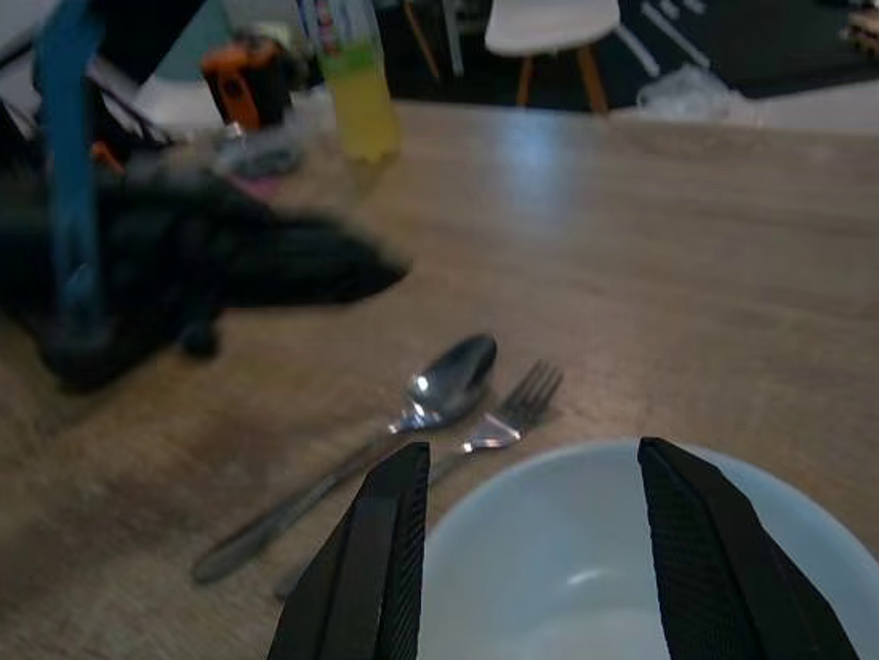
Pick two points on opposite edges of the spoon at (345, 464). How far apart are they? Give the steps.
Real span ~ 17.6 cm
Opposite edges: (192, 576), (496, 354)
Span in the image = sqrt((496 - 192)**2 + (576 - 354)**2) = 376 px
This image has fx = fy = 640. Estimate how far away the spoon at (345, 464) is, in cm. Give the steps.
Distance from the camera = focal length * real span / span in the image = 640 * 17.6 / 376 = 30.0 cm
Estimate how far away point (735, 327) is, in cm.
33.1
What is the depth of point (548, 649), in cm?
21.0
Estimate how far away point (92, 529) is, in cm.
30.0
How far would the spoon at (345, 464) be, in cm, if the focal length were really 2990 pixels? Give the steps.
Distance from the camera = focal length * real span / span in the image = 2990 * 17.6 / 376 = 140.0 cm
